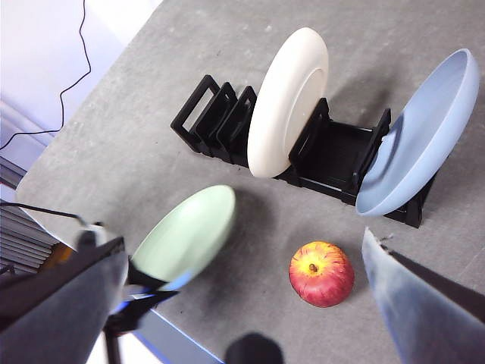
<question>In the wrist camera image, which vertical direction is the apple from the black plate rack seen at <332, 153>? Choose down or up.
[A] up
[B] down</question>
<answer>[B] down</answer>
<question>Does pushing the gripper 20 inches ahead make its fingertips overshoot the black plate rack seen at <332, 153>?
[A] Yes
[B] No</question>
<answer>[A] Yes</answer>
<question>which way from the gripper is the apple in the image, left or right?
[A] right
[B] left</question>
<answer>[A] right</answer>
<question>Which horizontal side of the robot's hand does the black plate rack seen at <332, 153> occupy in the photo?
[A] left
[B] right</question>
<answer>[B] right</answer>
